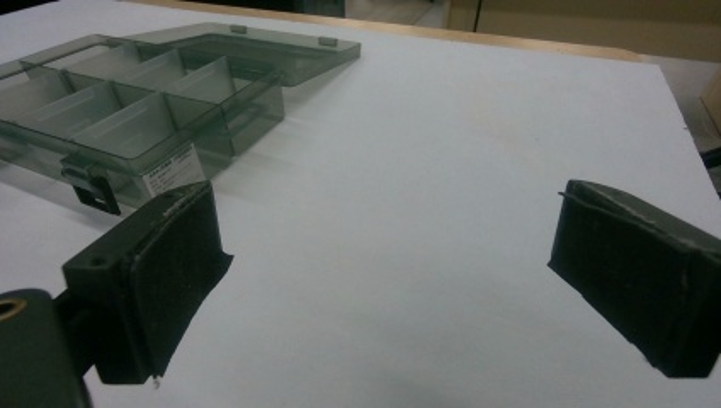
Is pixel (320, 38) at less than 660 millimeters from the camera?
Yes
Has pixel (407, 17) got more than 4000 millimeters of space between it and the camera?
No
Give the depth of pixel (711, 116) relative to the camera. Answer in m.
Approximately 1.590 meters
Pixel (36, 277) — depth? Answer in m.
Approximately 0.179 meters
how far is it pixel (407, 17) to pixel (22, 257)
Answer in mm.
Approximately 2997 millimeters
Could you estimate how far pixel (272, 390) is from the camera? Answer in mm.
Approximately 138 millimeters
